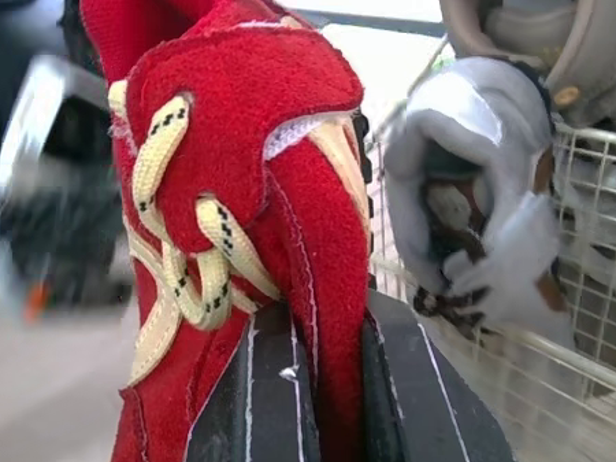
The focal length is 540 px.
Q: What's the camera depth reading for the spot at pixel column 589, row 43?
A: 18.5 centimetres
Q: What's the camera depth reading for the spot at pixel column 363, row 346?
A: 7.5 centimetres
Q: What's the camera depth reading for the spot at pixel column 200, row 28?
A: 9.1 centimetres
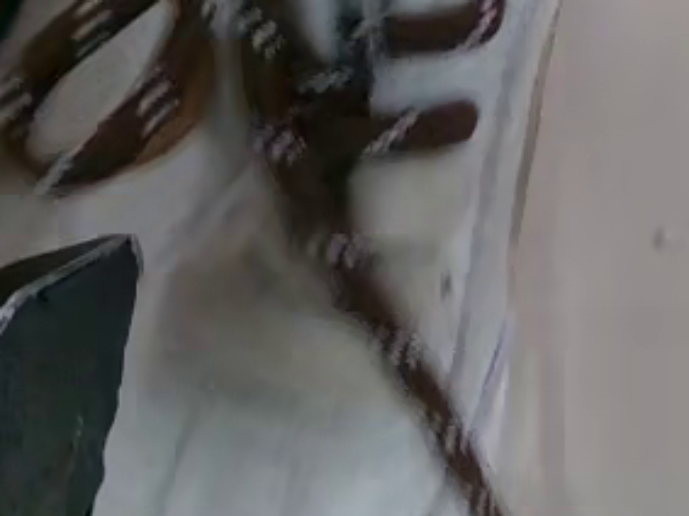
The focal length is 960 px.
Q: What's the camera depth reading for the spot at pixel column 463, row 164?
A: 11.6 centimetres
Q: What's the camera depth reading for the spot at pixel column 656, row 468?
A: 14.5 centimetres
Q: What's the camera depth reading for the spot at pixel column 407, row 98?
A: 11.1 centimetres
